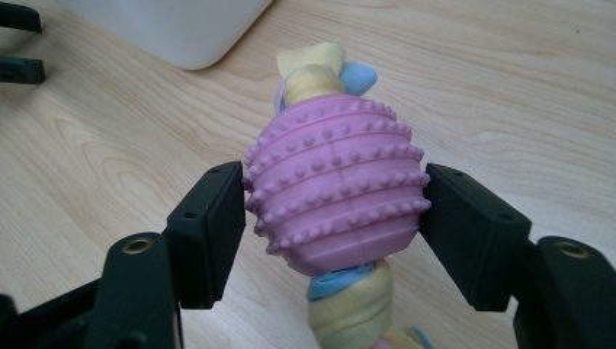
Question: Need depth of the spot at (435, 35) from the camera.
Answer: About 228 millimetres from the camera.

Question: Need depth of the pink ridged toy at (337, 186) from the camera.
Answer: About 77 millimetres from the camera.

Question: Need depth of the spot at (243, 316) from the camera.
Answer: About 182 millimetres from the camera.

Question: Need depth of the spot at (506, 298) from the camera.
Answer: About 74 millimetres from the camera.

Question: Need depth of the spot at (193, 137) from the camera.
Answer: About 237 millimetres from the camera.

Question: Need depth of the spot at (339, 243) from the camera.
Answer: About 78 millimetres from the camera.

